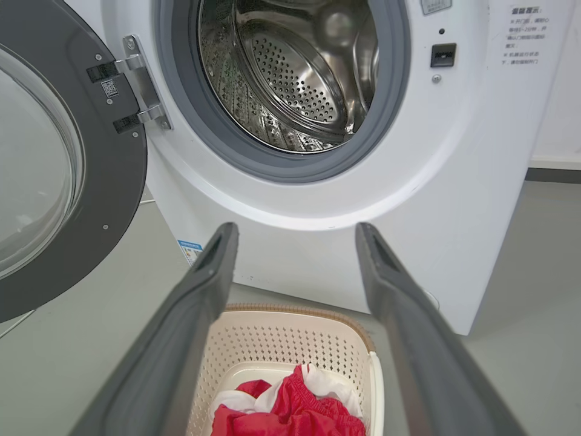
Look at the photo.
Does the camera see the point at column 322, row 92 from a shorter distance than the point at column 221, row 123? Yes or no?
No
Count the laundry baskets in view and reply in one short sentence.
There is one laundry basket.
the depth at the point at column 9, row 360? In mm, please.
Roughly 683 millimetres
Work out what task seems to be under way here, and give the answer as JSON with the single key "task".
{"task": "moving laundry between a basket and a washing machine"}
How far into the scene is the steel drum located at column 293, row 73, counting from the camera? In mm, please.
Roughly 741 millimetres
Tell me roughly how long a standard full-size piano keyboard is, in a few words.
About 1.2 metres
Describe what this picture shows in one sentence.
A gripper with two dark fingers is held above a basket of red and white laundry, in front of an open white front-loading washing machine on a grey floor.
